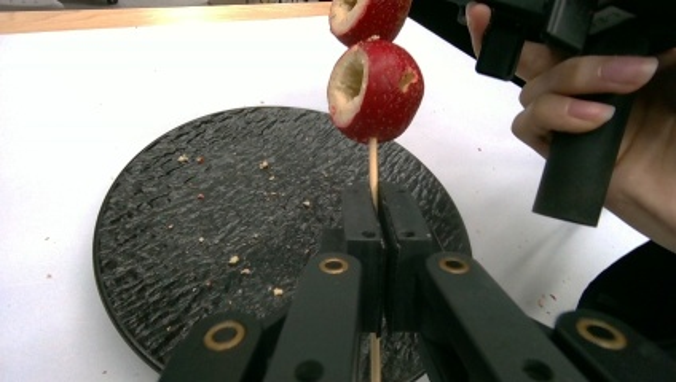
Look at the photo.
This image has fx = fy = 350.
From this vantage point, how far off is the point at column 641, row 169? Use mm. 139 millimeters
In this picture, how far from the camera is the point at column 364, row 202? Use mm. 94 millimeters
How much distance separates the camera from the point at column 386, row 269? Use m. 0.082 meters
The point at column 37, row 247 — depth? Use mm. 177 millimeters
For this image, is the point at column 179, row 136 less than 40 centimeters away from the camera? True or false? true
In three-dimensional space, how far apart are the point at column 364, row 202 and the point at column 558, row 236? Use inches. 9.7 inches
